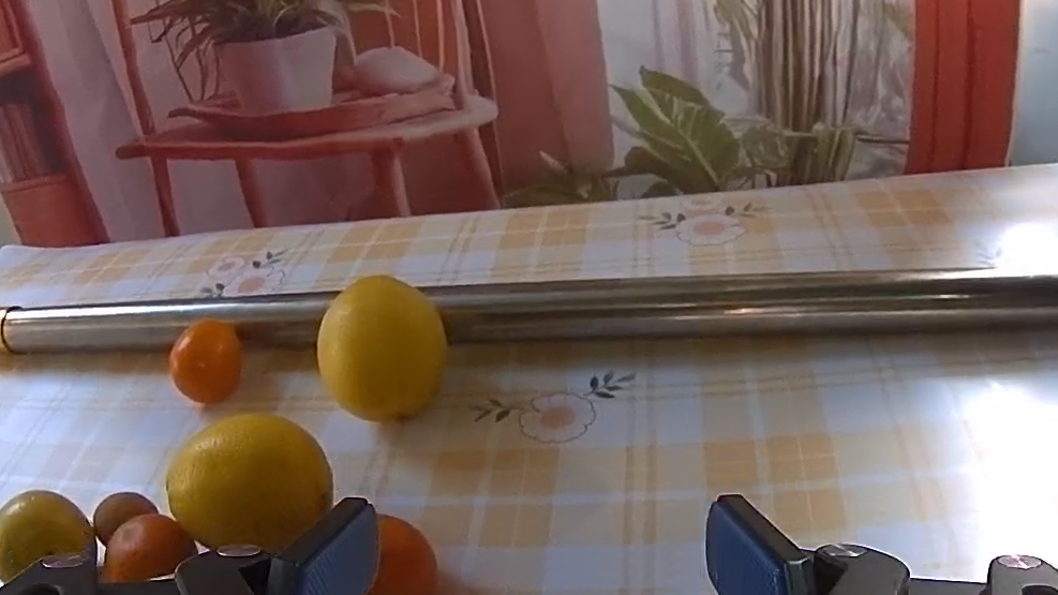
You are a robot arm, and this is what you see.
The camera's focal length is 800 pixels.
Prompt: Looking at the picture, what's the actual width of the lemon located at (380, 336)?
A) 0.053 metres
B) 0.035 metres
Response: A)

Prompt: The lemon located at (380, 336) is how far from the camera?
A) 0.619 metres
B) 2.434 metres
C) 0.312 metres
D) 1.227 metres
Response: C)

